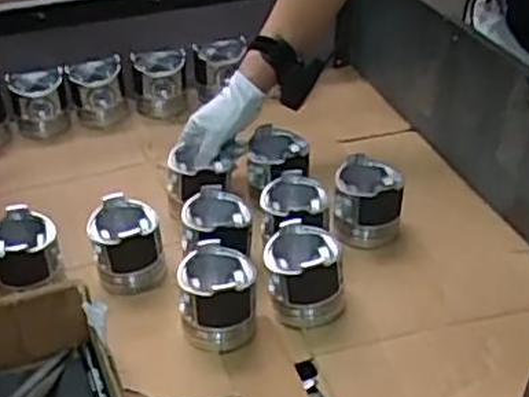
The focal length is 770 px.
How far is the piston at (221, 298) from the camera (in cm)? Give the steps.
Edge pixels: (216, 242), (216, 353)
Actual size ≈ 12.0 cm
Size in pixels = 353 - 242 = 111 px
Distance from the camera = focal length · actual size / size in pixels = 770 · 12.0 / 111 = 83.2 cm
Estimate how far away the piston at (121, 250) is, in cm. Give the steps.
Edge pixels: (123, 193), (123, 295)
Actual size ≈ 11.9 cm
Size in pixels = 295 - 193 = 102 px
Distance from the camera = focal length · actual size / size in pixels = 770 · 11.9 / 102 = 89.8 cm
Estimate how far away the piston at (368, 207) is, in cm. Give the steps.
Edge pixels: (364, 154), (364, 249)
Actual size ≈ 11.8 cm
Size in pixels = 249 - 154 = 95 px
Distance from the camera = focal length · actual size / size in pixels = 770 · 11.8 / 95 = 95.6 cm
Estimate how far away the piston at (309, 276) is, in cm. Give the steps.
Edge pixels: (303, 224), (303, 330)
Actual size ≈ 11.7 cm
Size in pixels = 330 - 224 = 106 px
Distance from the camera = focal length · actual size / size in pixels = 770 · 11.7 / 106 = 85.0 cm
